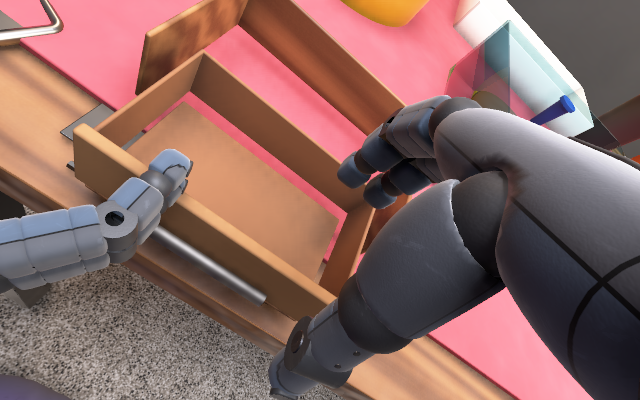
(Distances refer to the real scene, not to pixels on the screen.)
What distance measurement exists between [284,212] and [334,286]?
89 millimetres

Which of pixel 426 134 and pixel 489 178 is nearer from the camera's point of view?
pixel 489 178

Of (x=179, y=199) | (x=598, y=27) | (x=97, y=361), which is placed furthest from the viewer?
(x=598, y=27)

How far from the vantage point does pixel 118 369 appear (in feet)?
2.600

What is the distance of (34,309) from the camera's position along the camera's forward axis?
0.756 metres

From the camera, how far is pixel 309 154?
0.913 ft

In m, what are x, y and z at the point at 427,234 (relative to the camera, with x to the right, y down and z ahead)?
(0.023, 0.007, 0.071)

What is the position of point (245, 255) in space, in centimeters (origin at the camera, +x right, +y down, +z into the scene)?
(-4.4, 3.3, 19.6)

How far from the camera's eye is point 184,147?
0.272m

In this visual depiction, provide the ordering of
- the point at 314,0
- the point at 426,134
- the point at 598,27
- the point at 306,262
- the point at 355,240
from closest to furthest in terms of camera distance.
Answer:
the point at 426,134
the point at 355,240
the point at 306,262
the point at 314,0
the point at 598,27

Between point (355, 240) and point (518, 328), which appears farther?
point (518, 328)

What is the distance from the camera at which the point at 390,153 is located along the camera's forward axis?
154 millimetres

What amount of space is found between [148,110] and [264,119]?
8.4 centimetres

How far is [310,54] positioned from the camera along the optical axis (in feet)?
1.093

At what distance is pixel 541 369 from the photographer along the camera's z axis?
416 mm

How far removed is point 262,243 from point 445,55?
0.591m

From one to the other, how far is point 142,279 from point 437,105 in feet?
3.178

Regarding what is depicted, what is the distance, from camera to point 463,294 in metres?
0.070

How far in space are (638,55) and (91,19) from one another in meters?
2.017

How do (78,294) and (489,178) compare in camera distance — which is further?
(78,294)

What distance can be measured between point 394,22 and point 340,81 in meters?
0.318

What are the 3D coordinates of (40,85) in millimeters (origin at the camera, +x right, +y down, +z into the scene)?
(-206, -84, 245)

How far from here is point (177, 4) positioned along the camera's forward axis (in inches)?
13.25
